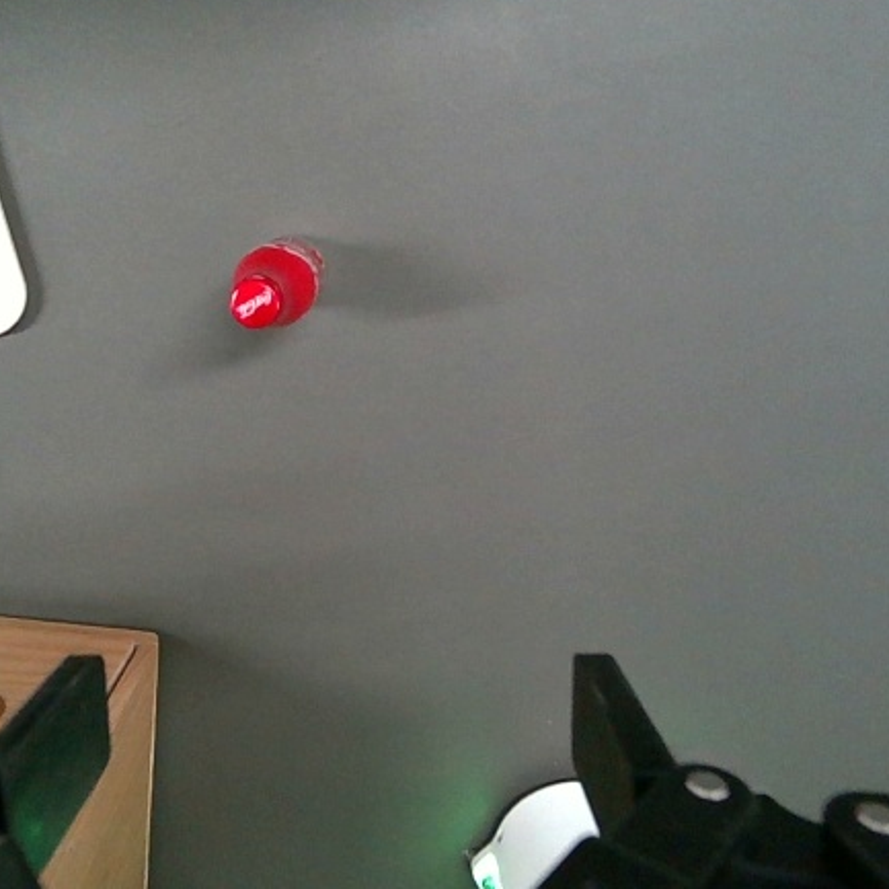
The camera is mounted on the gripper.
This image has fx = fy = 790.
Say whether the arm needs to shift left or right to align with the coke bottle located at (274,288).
left

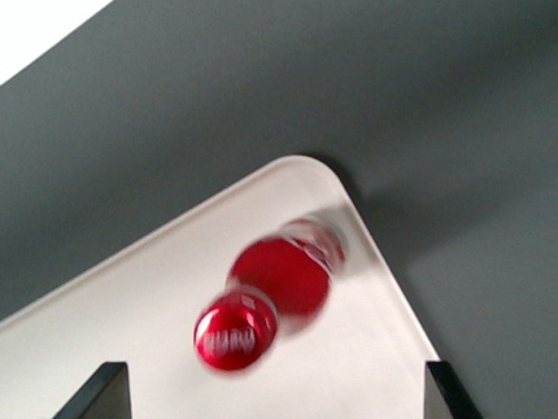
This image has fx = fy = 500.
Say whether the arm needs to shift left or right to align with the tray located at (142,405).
left

